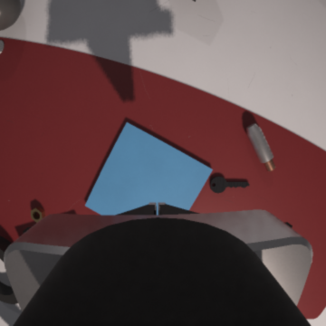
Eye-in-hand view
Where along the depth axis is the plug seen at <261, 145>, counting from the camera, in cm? Its depth is about 21.6 centimetres.
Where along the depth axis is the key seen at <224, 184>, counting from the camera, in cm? Its depth is about 23.3 centimetres.
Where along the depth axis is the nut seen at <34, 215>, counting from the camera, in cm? Its depth is about 23.3 centimetres.
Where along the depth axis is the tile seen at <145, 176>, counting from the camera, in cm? Its depth is about 22.9 centimetres.
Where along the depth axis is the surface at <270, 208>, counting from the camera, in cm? Its depth is about 24.2 centimetres.
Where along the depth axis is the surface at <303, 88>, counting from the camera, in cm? Its depth is about 22.7 centimetres.
